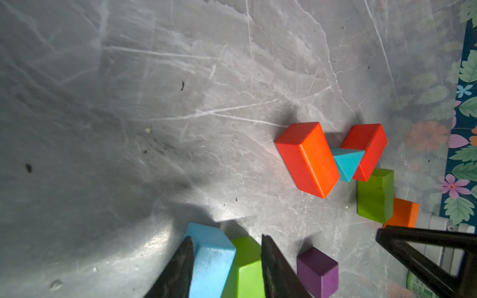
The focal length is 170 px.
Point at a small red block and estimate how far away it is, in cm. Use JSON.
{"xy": [302, 144], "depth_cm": 13.3}
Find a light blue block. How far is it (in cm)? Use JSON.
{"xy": [214, 249], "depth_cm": 9.8}
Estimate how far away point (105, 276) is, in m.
0.10
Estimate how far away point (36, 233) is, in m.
0.09
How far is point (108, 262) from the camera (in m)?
0.10
